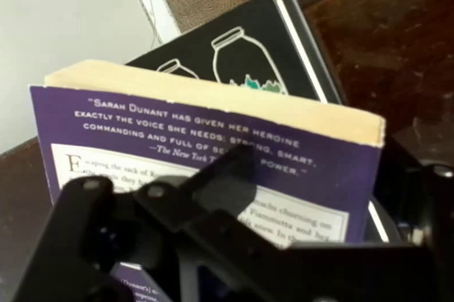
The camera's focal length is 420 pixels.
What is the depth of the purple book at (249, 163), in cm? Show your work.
Actual size ≈ 13.0 cm
Edge pixels: (36, 120), (371, 188)
Size in pixels = √((371 − 36)² + (188 − 120)²) = 342 px
Depth = focal length × actual size / size in pixels = 420 × 13.0 / 342 = 16.0 cm
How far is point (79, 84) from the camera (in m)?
0.162
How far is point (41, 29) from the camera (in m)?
0.831
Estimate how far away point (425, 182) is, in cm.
12.0
